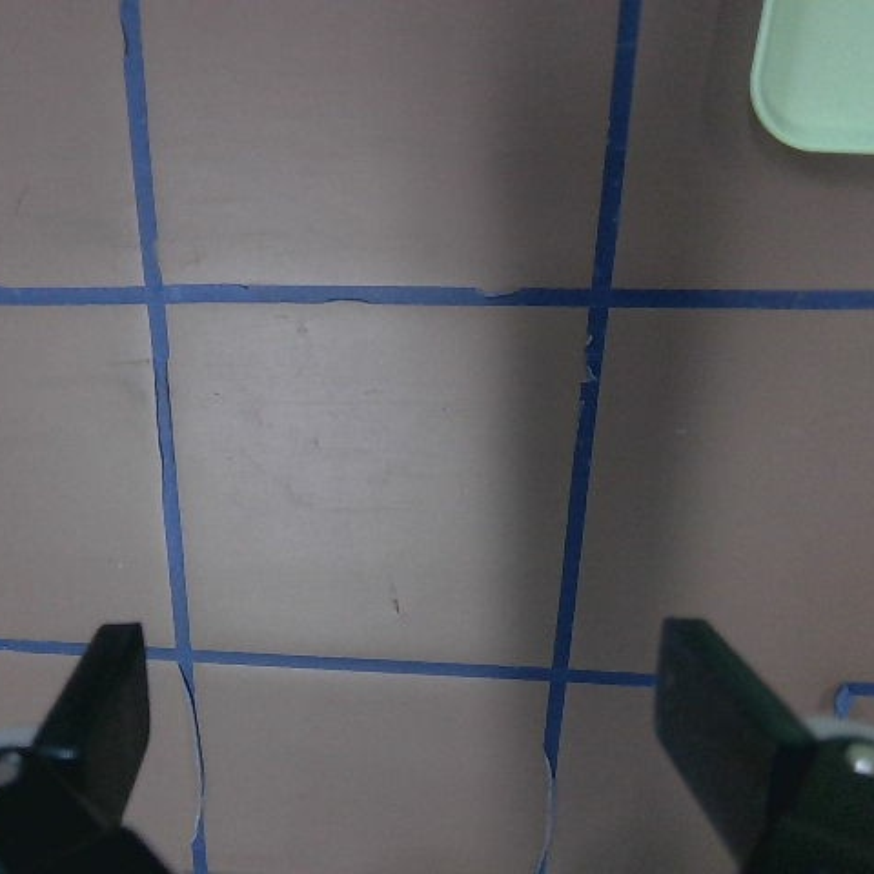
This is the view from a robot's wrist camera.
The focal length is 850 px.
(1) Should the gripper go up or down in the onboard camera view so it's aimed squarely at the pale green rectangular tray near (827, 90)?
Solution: up
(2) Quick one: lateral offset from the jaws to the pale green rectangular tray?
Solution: 8.4 inches to the right
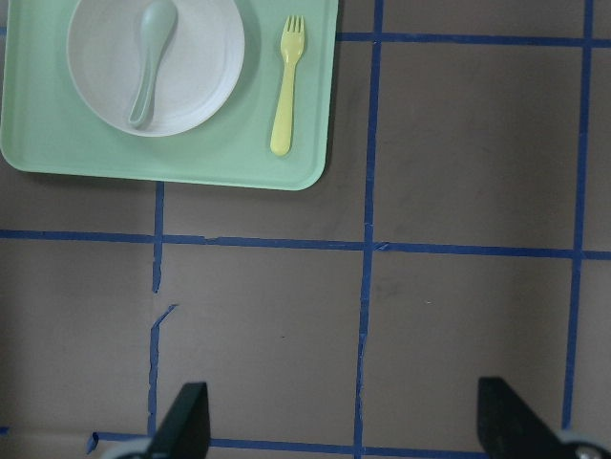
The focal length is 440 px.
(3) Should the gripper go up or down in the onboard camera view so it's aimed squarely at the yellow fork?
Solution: up
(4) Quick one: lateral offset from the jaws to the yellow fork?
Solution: 1.2 inches to the left
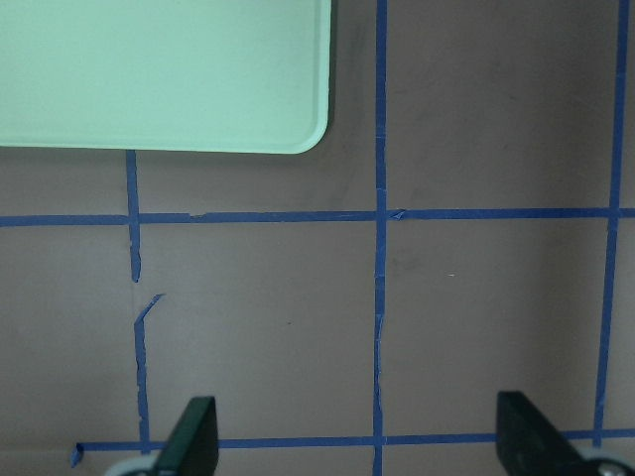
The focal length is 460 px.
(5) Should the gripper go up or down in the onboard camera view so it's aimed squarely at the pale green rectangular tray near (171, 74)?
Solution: up
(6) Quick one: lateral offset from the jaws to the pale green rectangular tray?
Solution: 6.1 inches to the left
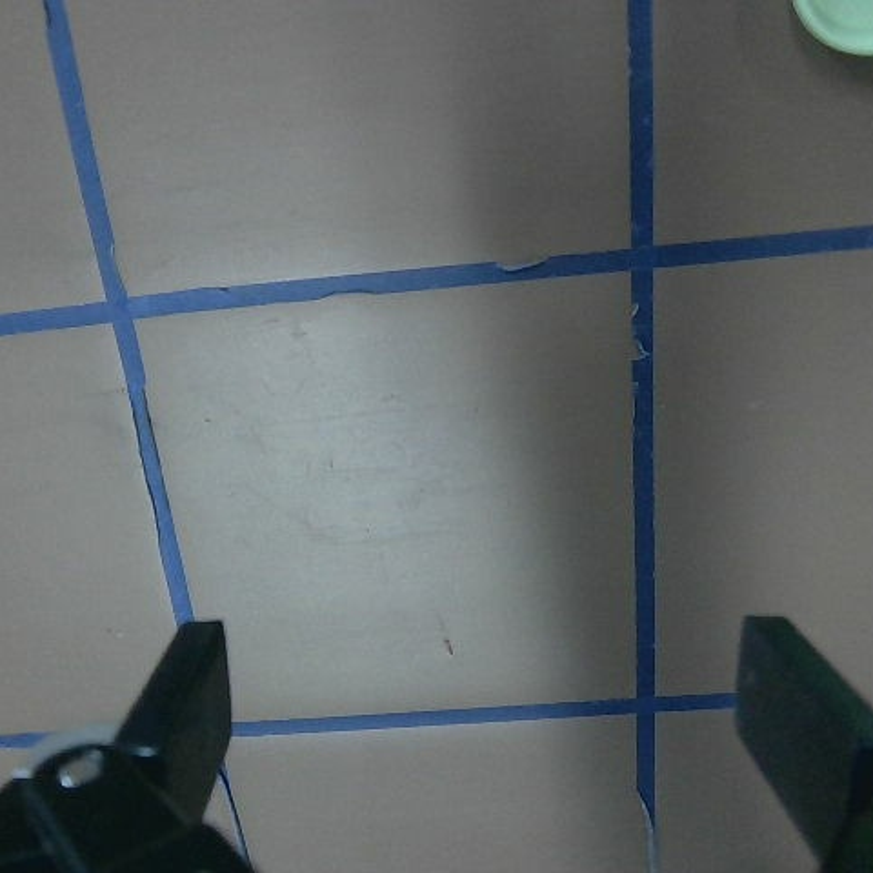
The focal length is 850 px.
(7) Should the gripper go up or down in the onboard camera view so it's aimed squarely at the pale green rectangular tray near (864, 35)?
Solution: up
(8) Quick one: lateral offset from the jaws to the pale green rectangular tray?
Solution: 6.4 inches to the right
